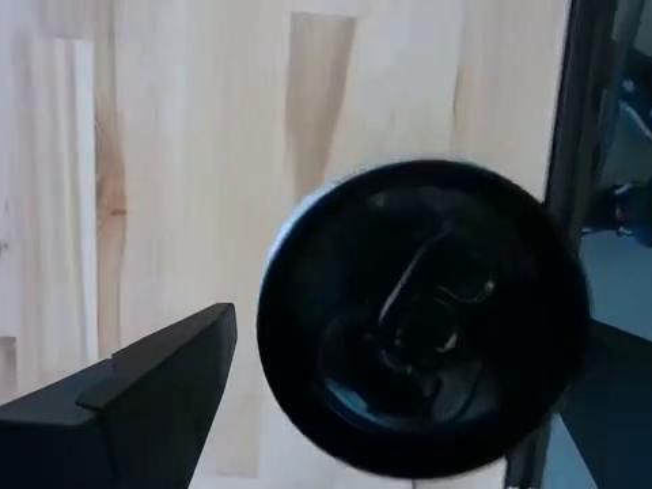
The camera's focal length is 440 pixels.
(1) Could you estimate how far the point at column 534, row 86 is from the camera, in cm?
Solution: 21.7 cm
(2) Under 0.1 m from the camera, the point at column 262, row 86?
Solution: no
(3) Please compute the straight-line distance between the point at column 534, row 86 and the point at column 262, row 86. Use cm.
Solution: 13.7 cm
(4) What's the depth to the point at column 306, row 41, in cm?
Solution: 21.7 cm
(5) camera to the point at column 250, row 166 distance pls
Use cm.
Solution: 22.7 cm
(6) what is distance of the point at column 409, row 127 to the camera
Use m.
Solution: 0.222 m
